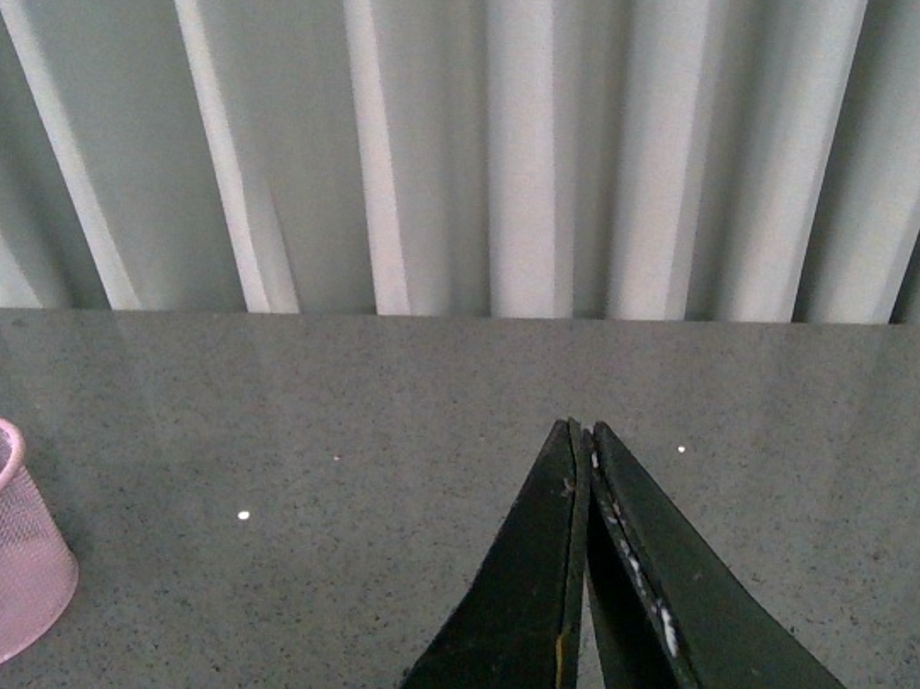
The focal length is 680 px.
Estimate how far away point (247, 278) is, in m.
0.616
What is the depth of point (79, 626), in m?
0.355
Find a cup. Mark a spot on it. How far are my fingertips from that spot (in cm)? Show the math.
Where the fingertips would meet: at (562, 441), depth: about 10.0 cm
Cup: at (7, 596), depth: about 32.5 cm
Forward = object depth - fingertip depth = 32.5 - 10.0 = 22.5 cm
Right of the fingertips: about -25.1 cm
Down from the fingertips: about 12.7 cm
Total distance = sqrt(forward^2 + right^2 + down^2) = sqrt(22.5^2 + (-25.1)^2 + 12.7^2) = 36.0 cm
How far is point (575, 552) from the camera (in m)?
0.072
